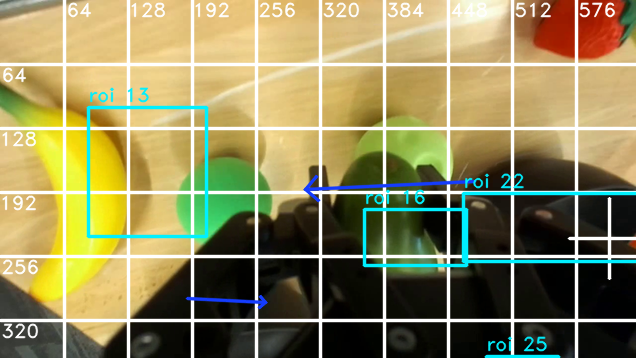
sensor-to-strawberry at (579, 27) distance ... 20 cm
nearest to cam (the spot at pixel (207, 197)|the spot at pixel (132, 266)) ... the spot at pixel (207, 197)
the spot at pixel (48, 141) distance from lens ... 18 cm
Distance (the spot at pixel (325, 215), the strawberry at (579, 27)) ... 19 cm
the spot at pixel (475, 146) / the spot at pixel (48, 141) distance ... 27 cm
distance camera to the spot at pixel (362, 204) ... 14 cm
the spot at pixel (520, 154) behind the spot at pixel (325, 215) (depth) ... 17 cm
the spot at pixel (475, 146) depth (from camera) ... 27 cm
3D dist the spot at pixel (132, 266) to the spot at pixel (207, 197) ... 14 cm
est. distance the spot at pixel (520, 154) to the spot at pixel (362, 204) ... 21 cm
